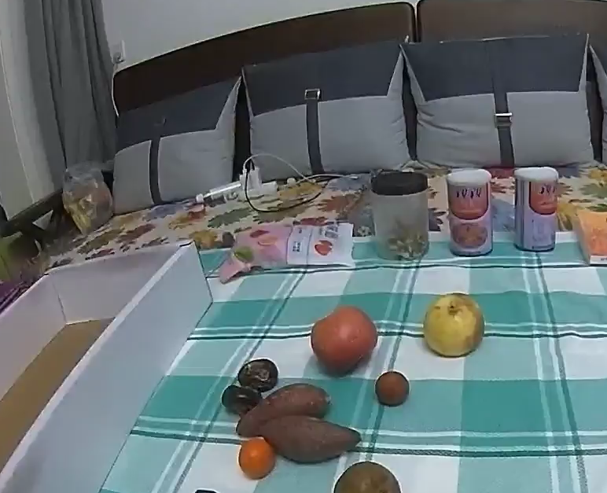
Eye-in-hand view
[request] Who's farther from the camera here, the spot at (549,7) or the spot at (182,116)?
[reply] The spot at (182,116).
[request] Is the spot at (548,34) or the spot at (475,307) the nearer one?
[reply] The spot at (475,307).
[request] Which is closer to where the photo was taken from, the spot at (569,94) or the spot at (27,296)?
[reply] The spot at (27,296).
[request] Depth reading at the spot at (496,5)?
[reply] 139 centimeters.
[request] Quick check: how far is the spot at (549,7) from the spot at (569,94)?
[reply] 34 centimeters.
